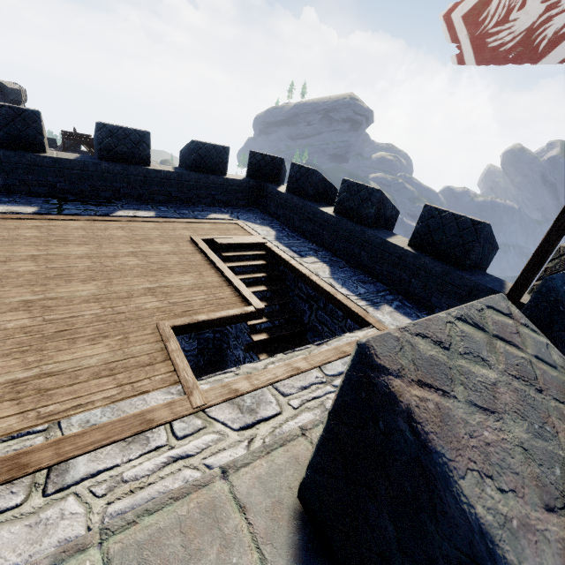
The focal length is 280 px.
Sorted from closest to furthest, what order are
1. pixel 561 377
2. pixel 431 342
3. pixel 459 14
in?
pixel 431 342 → pixel 561 377 → pixel 459 14

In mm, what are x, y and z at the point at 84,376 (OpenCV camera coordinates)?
(-2064, 979, 2941)

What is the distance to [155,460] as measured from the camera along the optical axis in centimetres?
237

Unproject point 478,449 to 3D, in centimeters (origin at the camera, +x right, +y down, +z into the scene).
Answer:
(61, 52, 88)

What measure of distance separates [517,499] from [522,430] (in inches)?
11.2

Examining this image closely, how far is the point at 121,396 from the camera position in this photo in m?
2.82

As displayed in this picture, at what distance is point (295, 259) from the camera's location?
7160mm

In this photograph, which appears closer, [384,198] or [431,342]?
[431,342]

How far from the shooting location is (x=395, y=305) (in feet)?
19.5

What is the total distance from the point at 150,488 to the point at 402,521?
81.6 inches

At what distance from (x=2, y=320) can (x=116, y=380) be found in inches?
69.9

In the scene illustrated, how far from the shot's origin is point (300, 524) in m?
1.31

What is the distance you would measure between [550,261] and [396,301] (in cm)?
259

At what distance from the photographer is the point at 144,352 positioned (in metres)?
3.40

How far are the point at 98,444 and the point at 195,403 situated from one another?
2.75 feet

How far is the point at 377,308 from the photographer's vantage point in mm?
5668

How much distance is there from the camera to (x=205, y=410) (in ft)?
9.43

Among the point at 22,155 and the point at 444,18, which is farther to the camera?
the point at 22,155

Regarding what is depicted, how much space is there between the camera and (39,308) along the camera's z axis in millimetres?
3697

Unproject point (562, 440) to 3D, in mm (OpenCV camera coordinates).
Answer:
(1068, 604, 1076)

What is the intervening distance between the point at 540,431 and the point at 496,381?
205 mm

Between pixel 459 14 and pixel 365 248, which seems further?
pixel 365 248

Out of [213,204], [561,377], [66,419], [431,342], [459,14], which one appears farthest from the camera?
[213,204]
